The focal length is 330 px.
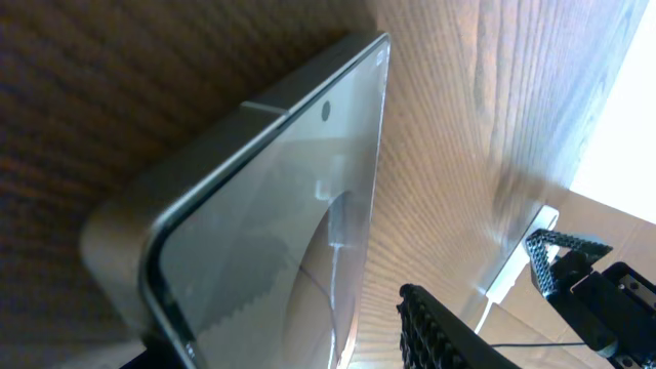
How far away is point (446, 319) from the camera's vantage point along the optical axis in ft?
0.239

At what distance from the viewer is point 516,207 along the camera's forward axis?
0.411 metres

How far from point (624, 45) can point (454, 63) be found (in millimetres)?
486

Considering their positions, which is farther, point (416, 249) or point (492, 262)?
point (492, 262)

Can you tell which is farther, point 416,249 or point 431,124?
point 416,249

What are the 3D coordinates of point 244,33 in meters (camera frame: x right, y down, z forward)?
(-0.017, -0.030, 0.065)

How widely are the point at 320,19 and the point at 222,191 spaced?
46 millimetres

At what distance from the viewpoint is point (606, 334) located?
24.9 centimetres

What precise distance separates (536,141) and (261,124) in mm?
331

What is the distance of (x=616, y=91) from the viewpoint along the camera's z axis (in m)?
0.580

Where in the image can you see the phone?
(277, 226)

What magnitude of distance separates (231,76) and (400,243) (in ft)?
0.451

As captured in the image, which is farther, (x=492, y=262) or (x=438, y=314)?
(x=492, y=262)

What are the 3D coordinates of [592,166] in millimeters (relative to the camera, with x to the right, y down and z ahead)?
(660, -47, 830)

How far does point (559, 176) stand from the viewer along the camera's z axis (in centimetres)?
61.4

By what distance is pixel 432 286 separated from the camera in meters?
0.283

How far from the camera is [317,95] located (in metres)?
0.071

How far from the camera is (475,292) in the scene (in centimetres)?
51.7
